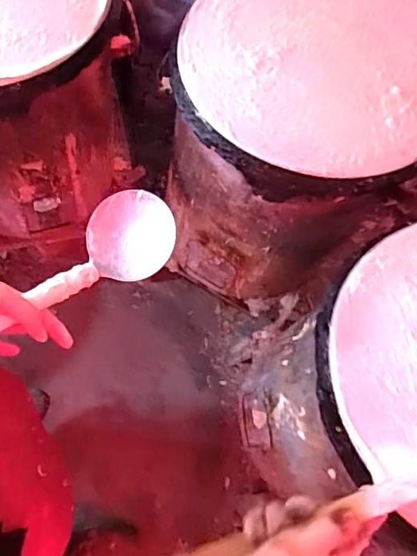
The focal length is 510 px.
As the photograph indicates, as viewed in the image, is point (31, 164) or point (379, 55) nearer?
point (379, 55)

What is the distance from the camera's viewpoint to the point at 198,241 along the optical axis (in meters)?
0.969

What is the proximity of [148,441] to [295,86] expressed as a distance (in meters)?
1.021

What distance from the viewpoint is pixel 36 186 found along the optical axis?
0.896 meters

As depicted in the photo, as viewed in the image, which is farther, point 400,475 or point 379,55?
point 379,55

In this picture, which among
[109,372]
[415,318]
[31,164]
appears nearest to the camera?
[415,318]

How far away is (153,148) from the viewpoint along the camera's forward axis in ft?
5.761

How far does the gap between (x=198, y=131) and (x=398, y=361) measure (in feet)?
1.184

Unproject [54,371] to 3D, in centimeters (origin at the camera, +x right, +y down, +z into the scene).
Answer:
(-44.3, 26.3, 143.0)

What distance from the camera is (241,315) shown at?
1464mm

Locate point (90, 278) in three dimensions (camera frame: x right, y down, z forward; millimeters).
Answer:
(-120, 0, 503)

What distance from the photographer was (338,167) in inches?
26.13

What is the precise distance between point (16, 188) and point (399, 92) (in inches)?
24.61

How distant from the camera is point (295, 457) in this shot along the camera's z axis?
826 mm

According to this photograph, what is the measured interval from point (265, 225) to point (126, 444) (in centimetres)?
84.1

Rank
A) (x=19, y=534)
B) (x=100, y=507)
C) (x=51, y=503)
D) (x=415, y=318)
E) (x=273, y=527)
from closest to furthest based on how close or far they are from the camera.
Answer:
(x=273, y=527), (x=19, y=534), (x=415, y=318), (x=51, y=503), (x=100, y=507)

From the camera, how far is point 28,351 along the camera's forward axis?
1.426 m

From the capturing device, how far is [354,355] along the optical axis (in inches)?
23.78

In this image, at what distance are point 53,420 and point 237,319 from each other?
57.6 cm

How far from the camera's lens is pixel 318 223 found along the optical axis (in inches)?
31.88

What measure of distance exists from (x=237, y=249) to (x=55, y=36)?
0.453 m

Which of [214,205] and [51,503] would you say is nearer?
[51,503]

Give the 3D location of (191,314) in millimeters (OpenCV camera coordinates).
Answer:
(-57, 101, 1476)
